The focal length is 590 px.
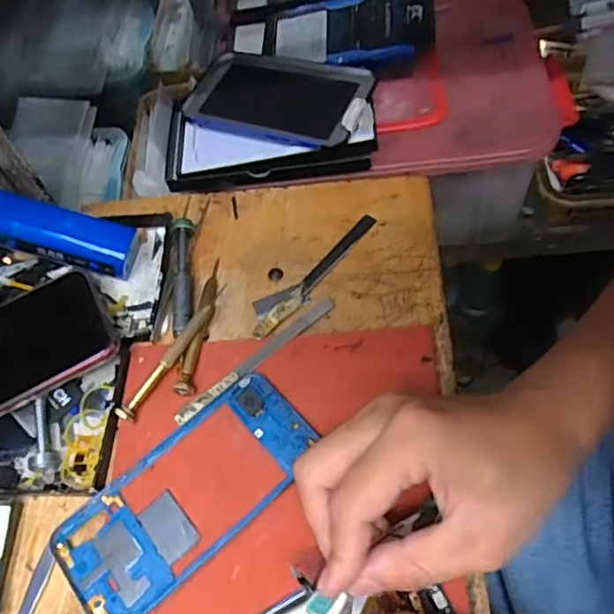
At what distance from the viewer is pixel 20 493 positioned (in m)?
0.361

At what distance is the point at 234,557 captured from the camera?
0.331 metres

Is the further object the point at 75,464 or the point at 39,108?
the point at 39,108

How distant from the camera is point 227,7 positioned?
1.962 ft

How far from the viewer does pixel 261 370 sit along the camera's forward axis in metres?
0.384

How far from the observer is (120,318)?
1.382 ft

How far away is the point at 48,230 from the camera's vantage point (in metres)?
0.405

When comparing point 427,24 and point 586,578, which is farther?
point 427,24

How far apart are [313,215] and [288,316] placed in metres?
0.090

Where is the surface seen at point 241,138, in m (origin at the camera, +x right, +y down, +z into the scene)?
(-0.057, -0.147, 0.513)

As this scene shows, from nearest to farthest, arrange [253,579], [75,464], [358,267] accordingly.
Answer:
1. [253,579]
2. [75,464]
3. [358,267]

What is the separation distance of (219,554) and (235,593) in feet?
0.073

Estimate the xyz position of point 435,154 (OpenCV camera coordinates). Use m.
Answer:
(0.108, -0.128, 0.496)

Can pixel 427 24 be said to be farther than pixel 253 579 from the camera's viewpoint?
Yes

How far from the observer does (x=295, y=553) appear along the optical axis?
1.073 feet

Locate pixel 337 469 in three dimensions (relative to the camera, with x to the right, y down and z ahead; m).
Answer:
(0.014, 0.075, 0.271)

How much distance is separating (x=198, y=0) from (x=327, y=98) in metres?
0.240

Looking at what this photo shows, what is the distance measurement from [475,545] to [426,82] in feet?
1.360

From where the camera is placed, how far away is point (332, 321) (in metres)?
0.402

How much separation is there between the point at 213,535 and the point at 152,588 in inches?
1.67

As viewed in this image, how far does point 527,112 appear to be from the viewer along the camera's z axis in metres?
0.517

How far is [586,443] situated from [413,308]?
150 millimetres

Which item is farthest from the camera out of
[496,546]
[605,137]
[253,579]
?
[605,137]
